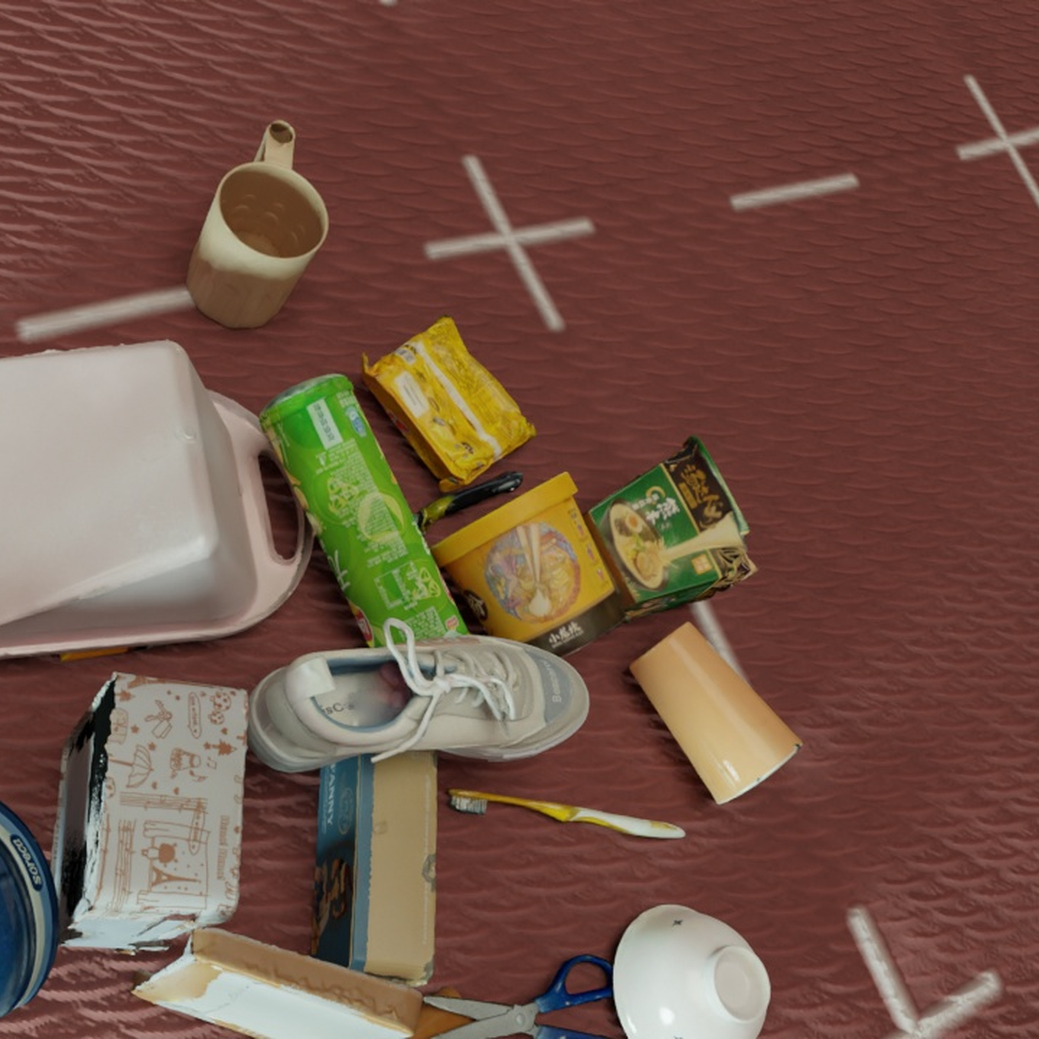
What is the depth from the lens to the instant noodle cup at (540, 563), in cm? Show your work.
Edges: (496, 508), (575, 650)
Actual size parallel to the image plane ≈ 11.8 cm
Size in the image = √((575 - 496)² + (650 - 508)²) = 162 px
Focal length ≈ 1320 px
Distance = focal length · actual size / size in the image = 1320 · 11.8 / 162 = 96.1 cm
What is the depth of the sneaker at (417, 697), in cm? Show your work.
Edges: (249, 704), (586, 684)
Actual size parallel to the image plane ≈ 21.0 cm
Size in the image = √((586 - 249)² + (704 - 684)²) = 338 px
Distance = focal length · actual size / size in the image = 1320 · 21.0 / 338 = 82.0 cm
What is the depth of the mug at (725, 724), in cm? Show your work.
Edges: (659, 642), (764, 780)
Actual size parallel to the image plane ≈ 13.2 cm
Size in the image = √((764 - 659)² + (780 - 642)²) = 173 px
Distance = focal length · actual size / size in the image = 1320 · 13.2 / 173 = 100.7 cm
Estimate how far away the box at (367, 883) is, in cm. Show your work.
Edges: (396, 756), (391, 980)
Actual size parallel to the image plane ≈ 14.5 cm
Size in the image = √((396 - 391)² + (980 - 756)²) = 224 px
Distance = focal length · actual size / size in the image = 1320 · 14.5 / 224 = 85.4 cm
